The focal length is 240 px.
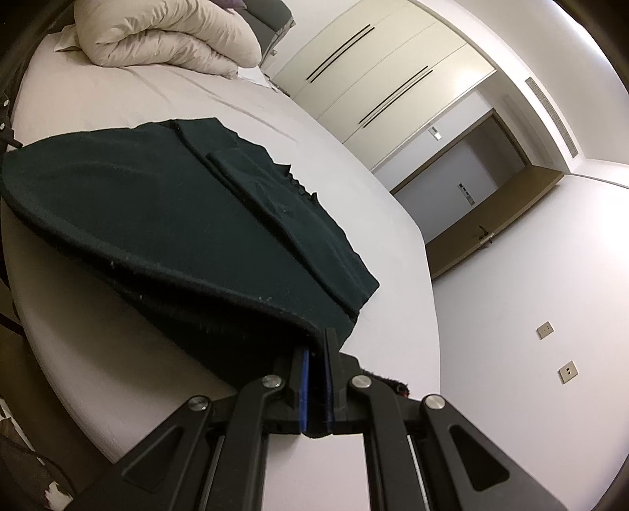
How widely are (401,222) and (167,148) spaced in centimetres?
105.5

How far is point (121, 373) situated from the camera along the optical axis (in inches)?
4.80

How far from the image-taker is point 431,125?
6.418 ft

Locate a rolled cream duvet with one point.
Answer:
(165, 39)

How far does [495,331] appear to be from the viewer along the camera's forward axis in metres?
1.20

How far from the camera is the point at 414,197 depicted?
300.6 cm

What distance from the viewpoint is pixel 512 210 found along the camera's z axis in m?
1.69

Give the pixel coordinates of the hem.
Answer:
(165, 267)

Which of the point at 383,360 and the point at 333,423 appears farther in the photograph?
the point at 383,360

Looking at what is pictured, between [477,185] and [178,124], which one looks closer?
[178,124]

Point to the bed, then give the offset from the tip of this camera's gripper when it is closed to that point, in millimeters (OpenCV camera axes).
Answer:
(252, 130), offset (-174, -422, 434)

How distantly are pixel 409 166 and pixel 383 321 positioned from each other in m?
2.35

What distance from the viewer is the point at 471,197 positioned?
279.8 cm

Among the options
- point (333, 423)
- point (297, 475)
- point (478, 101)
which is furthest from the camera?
point (478, 101)

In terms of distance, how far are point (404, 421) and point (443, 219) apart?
140.43 inches

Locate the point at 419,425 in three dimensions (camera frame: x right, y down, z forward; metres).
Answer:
(0.033, 0.049, 0.061)

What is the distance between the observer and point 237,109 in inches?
23.84

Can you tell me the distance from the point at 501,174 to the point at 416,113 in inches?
74.64

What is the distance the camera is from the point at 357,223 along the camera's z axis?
2.083 feet

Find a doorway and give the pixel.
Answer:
[468,185]

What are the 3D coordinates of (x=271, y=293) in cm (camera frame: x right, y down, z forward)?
(-5.0, 2.5, 27.1)
